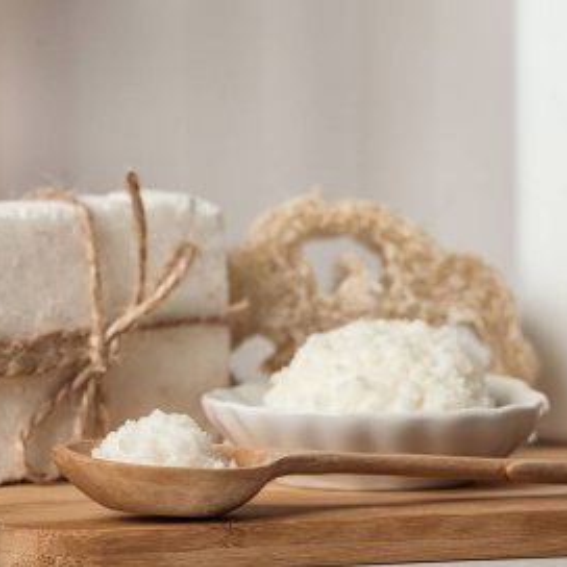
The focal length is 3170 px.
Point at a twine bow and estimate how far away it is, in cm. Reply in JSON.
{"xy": [99, 322], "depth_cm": 86.3}
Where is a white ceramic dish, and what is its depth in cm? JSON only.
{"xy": [378, 430], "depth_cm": 82.4}
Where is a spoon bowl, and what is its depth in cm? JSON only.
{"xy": [165, 482], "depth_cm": 75.9}
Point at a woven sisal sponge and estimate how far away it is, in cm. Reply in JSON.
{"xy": [363, 290], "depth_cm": 94.5}
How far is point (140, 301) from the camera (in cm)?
87.3
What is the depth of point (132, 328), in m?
0.868
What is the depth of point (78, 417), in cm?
87.0
